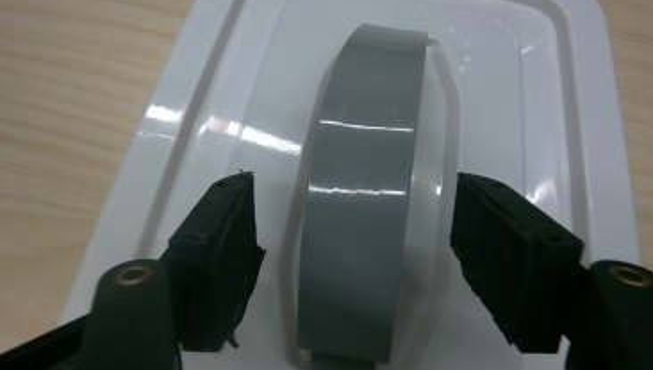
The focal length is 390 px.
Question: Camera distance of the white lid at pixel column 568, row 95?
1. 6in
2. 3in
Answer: 1

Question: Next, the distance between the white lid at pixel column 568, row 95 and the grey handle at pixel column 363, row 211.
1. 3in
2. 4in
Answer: 2

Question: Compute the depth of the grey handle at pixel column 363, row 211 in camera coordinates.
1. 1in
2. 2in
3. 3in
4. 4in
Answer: 4

